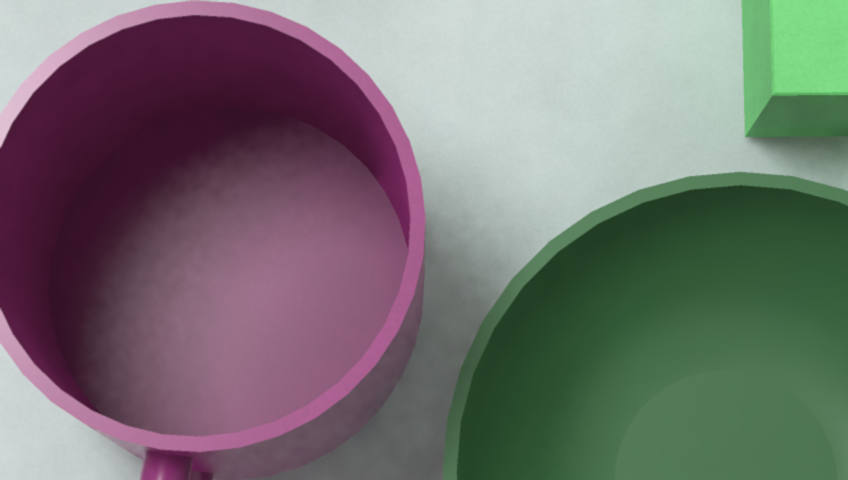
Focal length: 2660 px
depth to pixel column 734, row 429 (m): 0.618
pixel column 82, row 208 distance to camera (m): 0.625
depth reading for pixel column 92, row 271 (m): 0.623
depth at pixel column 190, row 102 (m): 0.618
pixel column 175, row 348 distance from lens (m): 0.620
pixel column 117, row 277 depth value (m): 0.623
